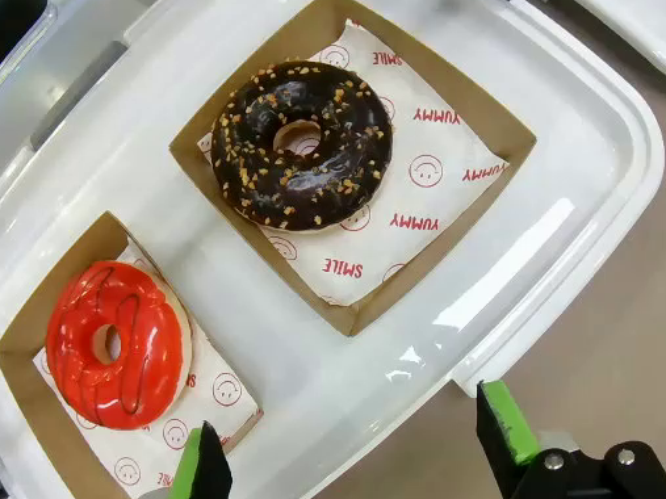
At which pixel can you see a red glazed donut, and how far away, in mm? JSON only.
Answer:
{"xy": [120, 343], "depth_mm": 236}

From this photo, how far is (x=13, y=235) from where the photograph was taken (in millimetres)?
285

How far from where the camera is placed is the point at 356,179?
21.8cm

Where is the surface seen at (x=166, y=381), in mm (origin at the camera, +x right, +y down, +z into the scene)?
(-83, 66, 221)

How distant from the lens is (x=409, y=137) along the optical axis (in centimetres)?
24.1

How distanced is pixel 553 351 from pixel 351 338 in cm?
10.7

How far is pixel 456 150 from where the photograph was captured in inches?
9.42

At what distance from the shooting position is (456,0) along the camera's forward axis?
0.785ft

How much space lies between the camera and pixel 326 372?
0.238 meters

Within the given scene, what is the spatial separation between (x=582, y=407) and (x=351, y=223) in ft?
0.523

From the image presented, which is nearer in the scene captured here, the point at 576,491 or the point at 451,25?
the point at 576,491

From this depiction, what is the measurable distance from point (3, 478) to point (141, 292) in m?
0.183

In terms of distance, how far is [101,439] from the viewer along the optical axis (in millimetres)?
252

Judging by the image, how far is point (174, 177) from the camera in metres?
0.269

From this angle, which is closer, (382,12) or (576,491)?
(576,491)

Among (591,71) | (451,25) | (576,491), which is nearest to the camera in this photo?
(576,491)

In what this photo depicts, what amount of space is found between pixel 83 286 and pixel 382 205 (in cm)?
16.7

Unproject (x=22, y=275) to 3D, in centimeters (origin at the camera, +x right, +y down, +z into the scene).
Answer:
(-21.3, 1.7, 28.0)
